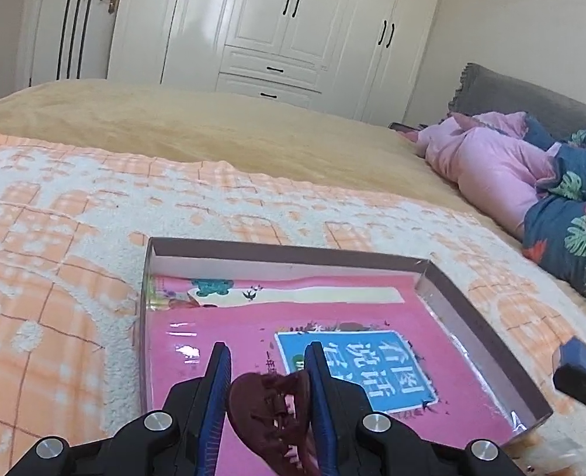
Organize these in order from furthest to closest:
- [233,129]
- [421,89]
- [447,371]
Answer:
[421,89] → [233,129] → [447,371]

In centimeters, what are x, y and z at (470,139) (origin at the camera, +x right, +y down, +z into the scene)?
(52.2, -29.4, 94.1)

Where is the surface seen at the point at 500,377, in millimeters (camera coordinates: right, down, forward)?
(197, 124, 277)

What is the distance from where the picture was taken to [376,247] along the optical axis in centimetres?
45.4

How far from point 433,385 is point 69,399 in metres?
0.27

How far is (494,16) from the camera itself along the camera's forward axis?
6.190 feet

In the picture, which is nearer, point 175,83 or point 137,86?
point 137,86

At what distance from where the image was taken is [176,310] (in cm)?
26.5

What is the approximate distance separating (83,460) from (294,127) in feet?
3.69

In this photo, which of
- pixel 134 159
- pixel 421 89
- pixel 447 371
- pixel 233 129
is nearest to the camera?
pixel 447 371

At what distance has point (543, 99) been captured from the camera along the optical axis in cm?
148.0

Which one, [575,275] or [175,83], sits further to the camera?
[175,83]

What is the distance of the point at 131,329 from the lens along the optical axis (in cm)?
23.4

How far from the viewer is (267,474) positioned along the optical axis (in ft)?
0.54

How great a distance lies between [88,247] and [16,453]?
208 mm

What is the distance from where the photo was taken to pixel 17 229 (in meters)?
0.28

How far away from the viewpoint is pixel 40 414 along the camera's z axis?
14.9 cm

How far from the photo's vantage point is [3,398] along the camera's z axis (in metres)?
0.14

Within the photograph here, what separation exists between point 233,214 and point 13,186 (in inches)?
11.43

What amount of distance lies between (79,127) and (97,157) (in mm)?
215

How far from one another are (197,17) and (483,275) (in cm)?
247.5

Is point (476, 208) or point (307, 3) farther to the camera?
point (307, 3)

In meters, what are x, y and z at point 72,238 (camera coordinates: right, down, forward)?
(-0.212, -0.004, 0.302)
